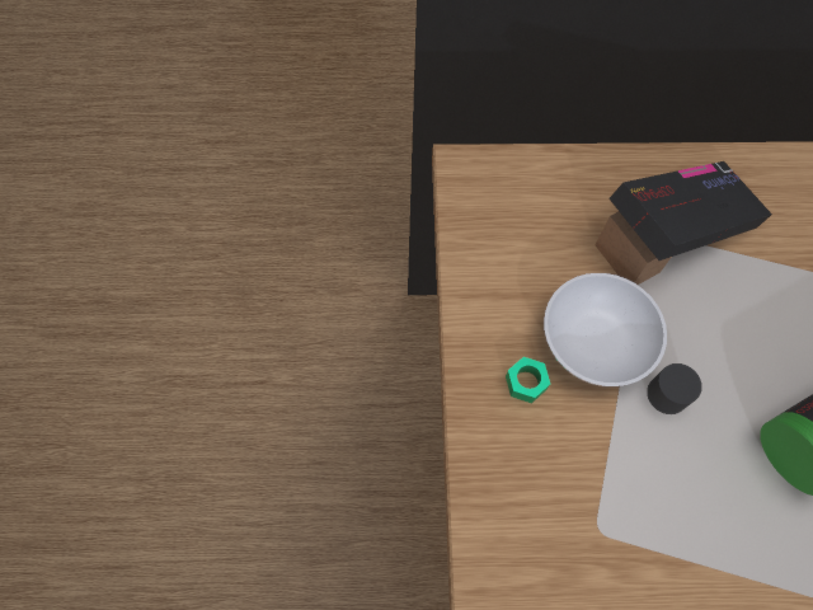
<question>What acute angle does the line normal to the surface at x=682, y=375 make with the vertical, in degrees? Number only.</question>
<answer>0</answer>
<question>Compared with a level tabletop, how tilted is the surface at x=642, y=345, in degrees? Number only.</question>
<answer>45</answer>
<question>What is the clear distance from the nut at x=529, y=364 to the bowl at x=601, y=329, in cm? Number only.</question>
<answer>1</answer>
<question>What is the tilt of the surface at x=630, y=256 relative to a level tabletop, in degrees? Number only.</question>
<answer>90</answer>
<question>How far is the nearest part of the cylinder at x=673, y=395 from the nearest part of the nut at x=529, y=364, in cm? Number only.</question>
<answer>9</answer>
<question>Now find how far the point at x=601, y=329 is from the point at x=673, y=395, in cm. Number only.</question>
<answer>9</answer>
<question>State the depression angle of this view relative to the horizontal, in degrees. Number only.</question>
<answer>66</answer>
